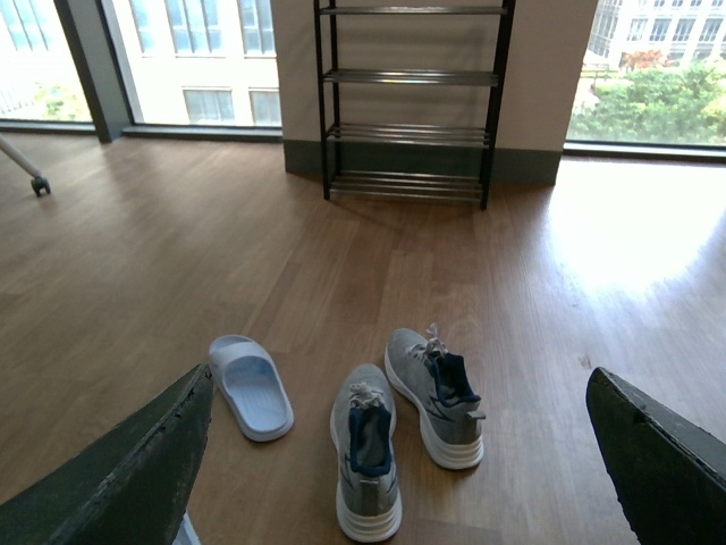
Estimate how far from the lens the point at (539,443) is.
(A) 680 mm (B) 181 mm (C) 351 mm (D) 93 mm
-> A
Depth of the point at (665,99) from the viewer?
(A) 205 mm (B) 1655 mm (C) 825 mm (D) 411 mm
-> B
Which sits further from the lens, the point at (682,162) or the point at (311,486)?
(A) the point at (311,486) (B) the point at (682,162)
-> B
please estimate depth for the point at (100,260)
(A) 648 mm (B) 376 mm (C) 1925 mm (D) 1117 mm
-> D
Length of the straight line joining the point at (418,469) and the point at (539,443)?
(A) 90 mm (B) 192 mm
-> B
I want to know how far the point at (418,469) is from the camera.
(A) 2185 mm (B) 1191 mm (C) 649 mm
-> C
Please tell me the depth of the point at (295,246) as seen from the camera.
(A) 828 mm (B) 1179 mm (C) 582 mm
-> B
